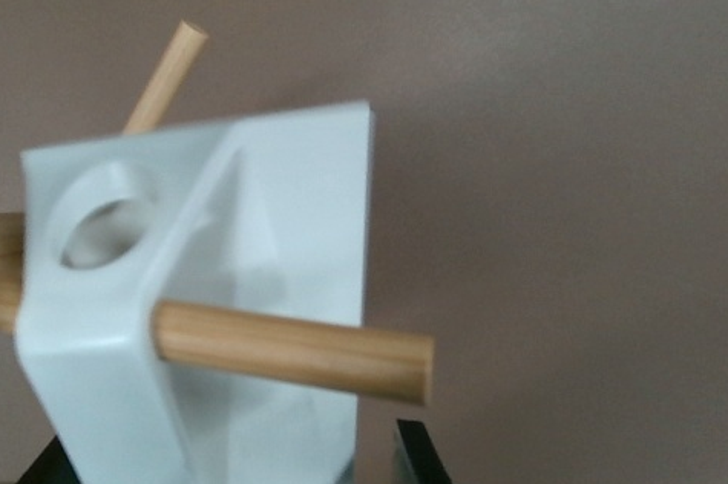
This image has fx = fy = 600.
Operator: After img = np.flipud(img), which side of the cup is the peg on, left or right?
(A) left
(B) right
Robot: B
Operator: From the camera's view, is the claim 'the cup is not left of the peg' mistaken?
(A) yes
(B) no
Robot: A
